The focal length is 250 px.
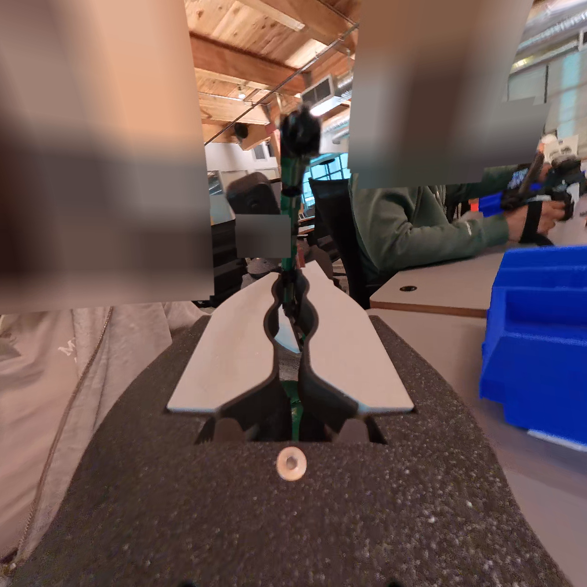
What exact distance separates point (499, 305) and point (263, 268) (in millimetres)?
295

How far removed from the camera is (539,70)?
4417mm

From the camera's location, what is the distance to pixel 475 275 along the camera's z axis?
51.4cm

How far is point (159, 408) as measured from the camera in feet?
0.21

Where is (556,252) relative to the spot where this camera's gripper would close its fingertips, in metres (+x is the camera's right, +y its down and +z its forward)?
(0.319, -0.039, 0.154)

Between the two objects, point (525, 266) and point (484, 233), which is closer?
point (525, 266)

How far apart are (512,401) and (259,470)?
10.12 inches

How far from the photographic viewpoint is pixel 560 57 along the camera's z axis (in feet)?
13.75

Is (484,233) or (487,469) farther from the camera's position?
(484,233)

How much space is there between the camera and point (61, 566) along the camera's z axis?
3.8cm

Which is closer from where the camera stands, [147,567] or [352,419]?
[147,567]

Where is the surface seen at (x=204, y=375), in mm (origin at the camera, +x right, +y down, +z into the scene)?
(-26, 24, 71)

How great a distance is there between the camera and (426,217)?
0.70 meters

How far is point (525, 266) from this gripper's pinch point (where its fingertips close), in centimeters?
35.2

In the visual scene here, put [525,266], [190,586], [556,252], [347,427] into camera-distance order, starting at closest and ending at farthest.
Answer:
1. [190,586]
2. [347,427]
3. [556,252]
4. [525,266]

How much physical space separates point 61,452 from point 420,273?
0.68m

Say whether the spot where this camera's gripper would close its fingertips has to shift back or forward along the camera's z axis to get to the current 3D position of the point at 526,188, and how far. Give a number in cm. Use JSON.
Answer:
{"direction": "forward", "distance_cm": 40.1}

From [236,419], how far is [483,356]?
0.28 metres

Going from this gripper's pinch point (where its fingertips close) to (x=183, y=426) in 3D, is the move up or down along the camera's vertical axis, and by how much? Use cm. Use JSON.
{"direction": "down", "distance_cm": 4.2}

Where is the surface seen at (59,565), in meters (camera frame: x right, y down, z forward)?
(-0.036, 0.042, 0.038)

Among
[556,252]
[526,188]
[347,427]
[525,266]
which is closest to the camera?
[347,427]

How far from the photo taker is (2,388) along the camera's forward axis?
215mm

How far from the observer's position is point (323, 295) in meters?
0.10

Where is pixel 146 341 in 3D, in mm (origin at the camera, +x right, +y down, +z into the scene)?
(-187, 62, 313)

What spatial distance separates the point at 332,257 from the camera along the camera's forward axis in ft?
8.88

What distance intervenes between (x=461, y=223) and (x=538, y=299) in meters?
0.35

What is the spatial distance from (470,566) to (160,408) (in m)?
0.07
